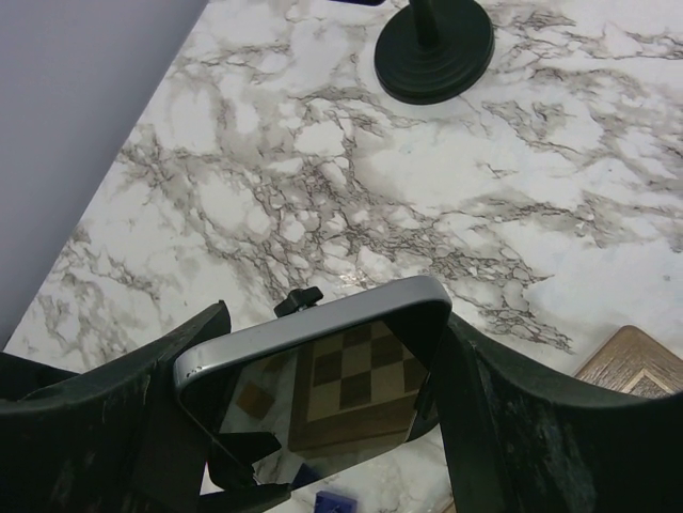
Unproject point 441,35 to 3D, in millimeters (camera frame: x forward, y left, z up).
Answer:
(384, -89, 206)

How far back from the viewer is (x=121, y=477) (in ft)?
0.262

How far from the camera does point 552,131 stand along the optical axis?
1.123ft

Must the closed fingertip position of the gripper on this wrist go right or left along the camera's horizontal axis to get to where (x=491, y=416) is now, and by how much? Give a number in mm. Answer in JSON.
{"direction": "right", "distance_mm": 34}

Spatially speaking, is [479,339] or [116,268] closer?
[479,339]

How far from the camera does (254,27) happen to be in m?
0.501

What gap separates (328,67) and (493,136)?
0.195 metres

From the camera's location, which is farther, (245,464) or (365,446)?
(365,446)

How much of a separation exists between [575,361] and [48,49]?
24.01 inches

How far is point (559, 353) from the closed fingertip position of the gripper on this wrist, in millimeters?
228

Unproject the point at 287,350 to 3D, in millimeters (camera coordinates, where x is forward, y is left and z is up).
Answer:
(95, 13, -21)

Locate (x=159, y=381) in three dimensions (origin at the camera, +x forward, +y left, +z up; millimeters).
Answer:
(96, 42, -28)

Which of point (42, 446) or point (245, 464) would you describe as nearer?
point (42, 446)

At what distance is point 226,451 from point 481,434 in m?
0.079

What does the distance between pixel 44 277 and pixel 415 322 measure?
620 millimetres

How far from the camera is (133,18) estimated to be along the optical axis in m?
0.523

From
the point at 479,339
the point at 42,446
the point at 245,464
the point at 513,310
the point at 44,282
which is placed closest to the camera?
the point at 42,446

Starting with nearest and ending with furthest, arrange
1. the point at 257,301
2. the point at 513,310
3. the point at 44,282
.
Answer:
the point at 513,310, the point at 257,301, the point at 44,282

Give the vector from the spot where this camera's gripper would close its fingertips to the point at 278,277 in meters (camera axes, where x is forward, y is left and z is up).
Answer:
(0.254, 0.058, 0.002)

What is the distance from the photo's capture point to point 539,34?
0.367 m

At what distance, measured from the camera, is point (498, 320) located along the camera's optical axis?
322 mm

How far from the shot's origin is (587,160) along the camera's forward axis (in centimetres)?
32.7

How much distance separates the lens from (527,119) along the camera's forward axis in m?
0.352

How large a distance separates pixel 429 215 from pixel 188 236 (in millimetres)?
261

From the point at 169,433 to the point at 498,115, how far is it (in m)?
0.357

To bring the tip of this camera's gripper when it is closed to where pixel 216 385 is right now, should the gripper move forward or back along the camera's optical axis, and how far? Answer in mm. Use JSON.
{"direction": "back", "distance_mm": 52}

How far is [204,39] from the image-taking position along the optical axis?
0.529 meters
